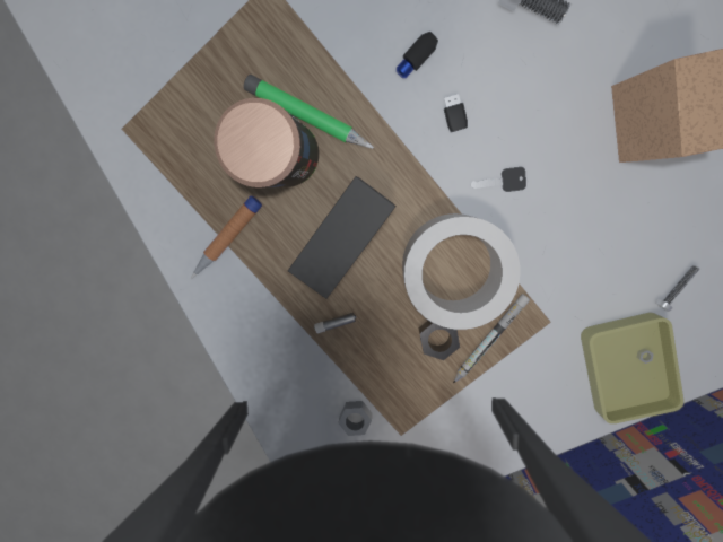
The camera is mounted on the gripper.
Q1. Is it the can at [264, 145] or pixel [465, 388] that's farther from the camera?
A1. Pixel [465, 388]

Q2. I'm trying to tell which is farther from the camera, the pen at [491, 337] or pixel [340, 276].
A2. The pen at [491, 337]

Q3. Give me the depth of the box at [341, 237].
A3. 16.2 inches

